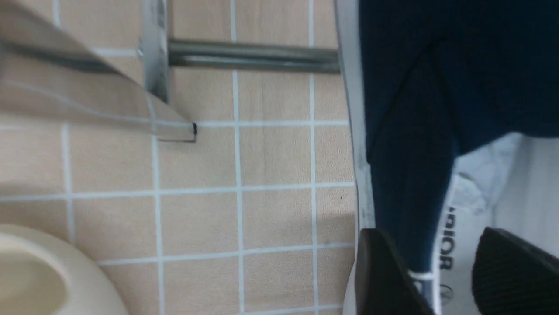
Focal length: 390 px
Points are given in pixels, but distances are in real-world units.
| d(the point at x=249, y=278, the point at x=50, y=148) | 14 cm |
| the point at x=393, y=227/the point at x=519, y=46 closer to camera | The point at x=519, y=46 |
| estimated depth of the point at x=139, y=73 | 23 cm |
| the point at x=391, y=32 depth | 14 cm |
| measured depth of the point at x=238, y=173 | 24 cm |
